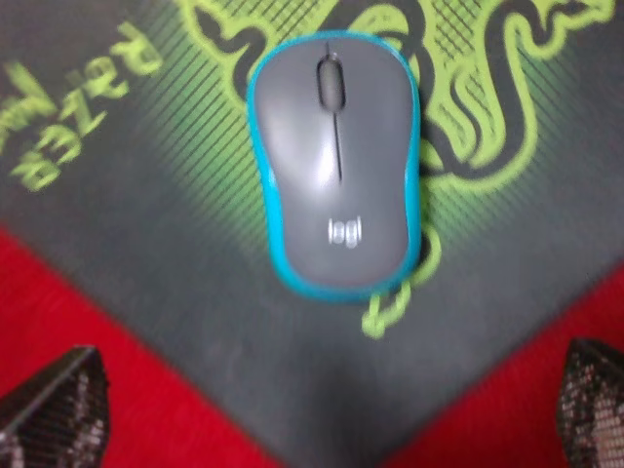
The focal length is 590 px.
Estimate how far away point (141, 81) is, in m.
0.219
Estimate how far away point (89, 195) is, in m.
0.230
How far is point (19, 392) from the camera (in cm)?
9.6
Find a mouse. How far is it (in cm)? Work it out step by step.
Pixel: (334, 104)
Edge pixels: (332, 31), (334, 299)
Span in the image = sqrt((334 - 332)^2 + (299 - 31)^2) = 268 px
Real span: about 9.2 cm
Distance from the camera = focal length * real span / span in the image = 590 * 9.2 / 268 = 20.3 cm
